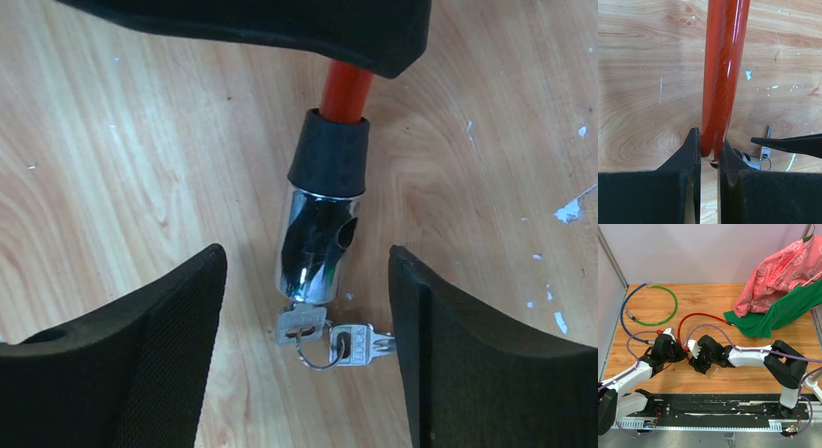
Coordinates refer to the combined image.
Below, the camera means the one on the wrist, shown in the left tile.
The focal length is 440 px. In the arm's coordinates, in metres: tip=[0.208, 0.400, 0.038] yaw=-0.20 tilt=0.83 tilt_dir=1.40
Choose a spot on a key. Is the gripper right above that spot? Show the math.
Key: at (299, 323)
Spot straight below the gripper: (307, 256)
Offset right in the picture ≈ -0.004 m
Offset up in the picture ≈ -0.027 m
Picture right, in the arm's axes = (cos(yaw), sin(yaw)) = (cos(-0.20), sin(-0.20)) = (0.980, -0.199)
Picture up, in the arm's axes = (-sin(yaw), cos(yaw)) = (0.199, 0.980)
Move = offset right · picture right + offset up · picture up = -0.004 · (0.980, -0.199) + (-0.027) · (0.199, 0.980) = (-0.009, -0.026) m
Goal = tip + move = (0.208, 0.400) + (-0.009, -0.026) = (0.199, 0.374) m
Length of the move = √((-0.009)² + (-0.026)²) = 0.028 m
Lined up (within 0.02 m)? 0.028 ≥ 0.02, so no
